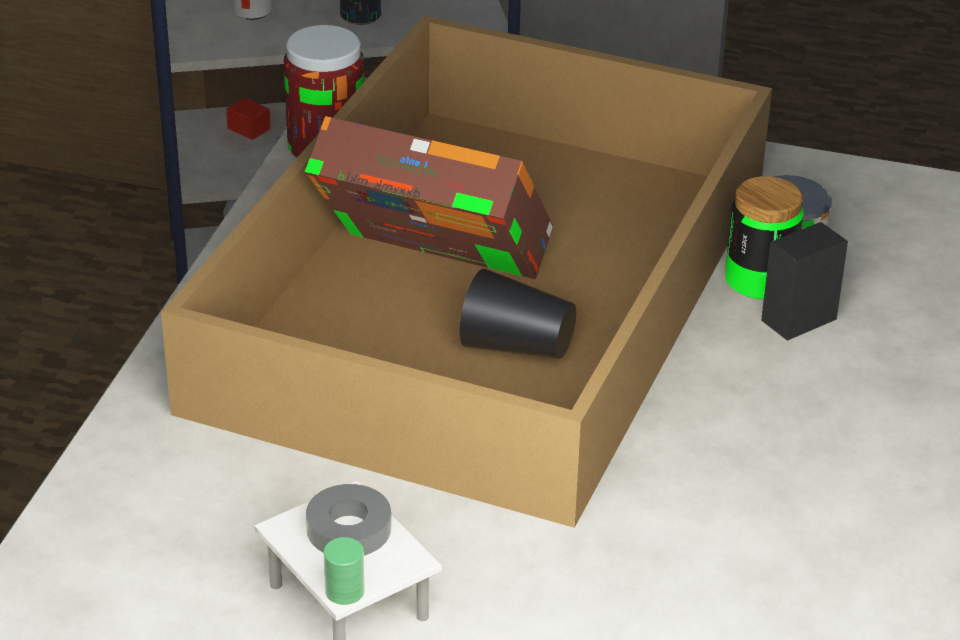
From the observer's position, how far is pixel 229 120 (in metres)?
3.56

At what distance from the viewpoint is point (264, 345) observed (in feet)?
6.12

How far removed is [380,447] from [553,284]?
1.100 ft

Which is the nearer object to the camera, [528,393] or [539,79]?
[528,393]

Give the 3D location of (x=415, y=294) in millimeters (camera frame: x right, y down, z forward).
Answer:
(-65, -26, 2117)

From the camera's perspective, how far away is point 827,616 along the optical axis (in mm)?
1764

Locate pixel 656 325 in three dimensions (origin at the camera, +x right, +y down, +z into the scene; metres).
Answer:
(0.165, 0.005, 1.966)

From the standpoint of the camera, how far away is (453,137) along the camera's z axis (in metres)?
2.36

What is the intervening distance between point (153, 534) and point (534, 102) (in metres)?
0.74

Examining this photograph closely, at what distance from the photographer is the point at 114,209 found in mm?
3838

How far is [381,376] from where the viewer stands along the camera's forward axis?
183.3 centimetres

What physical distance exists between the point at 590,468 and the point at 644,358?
0.488 feet

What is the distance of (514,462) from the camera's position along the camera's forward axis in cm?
183.1

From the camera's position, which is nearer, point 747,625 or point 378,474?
point 747,625

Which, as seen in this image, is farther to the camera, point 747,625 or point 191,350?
point 191,350

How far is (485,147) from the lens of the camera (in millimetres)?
2341

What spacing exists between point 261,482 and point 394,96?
0.56 m
